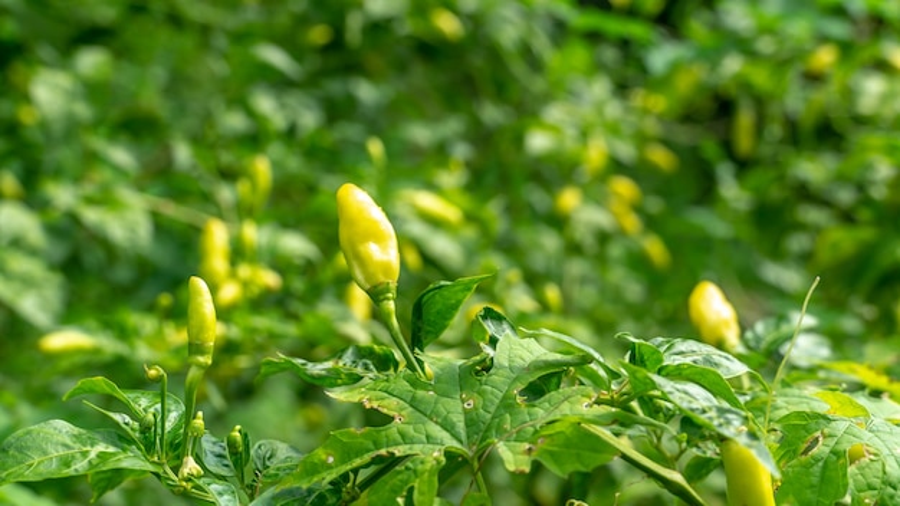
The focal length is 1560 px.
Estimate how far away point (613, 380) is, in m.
0.413
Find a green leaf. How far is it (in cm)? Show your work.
Position in the image: (453, 410)
Edges: (292, 476), (588, 358)
Span in pixels = √((588 - 292)² + (476 - 358)²) = 319 px
True span ≈ 8.0 cm
Depth = focal length × true span / span in pixels = 1560 × 8.0 / 319 = 39.1 cm
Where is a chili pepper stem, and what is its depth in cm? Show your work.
Position in the image: (190, 403)
Edges: (183, 457), (196, 365)
Span in pixels = √((196 - 183)² + (457 - 365)²) = 93 px
True span ≈ 2.5 cm
Depth = focal length × true span / span in pixels = 1560 × 2.5 / 93 = 41.9 cm
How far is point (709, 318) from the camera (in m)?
0.493
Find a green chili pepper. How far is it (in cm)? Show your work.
Position in the image: (200, 324)
Edges: (199, 278), (201, 367)
Span in pixels = √((201 - 199)² + (367 - 278)²) = 89 px
True span ≈ 2.5 cm
Depth = focal length × true span / span in pixels = 1560 × 2.5 / 89 = 43.8 cm
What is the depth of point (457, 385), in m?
0.400
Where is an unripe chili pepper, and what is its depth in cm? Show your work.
Position in the image: (373, 259)
Edges: (347, 183), (420, 377)
Span in pixels = √((420 - 347)² + (377 - 183)²) = 207 px
True span ≈ 5.9 cm
Depth = focal length × true span / span in pixels = 1560 × 5.9 / 207 = 44.5 cm
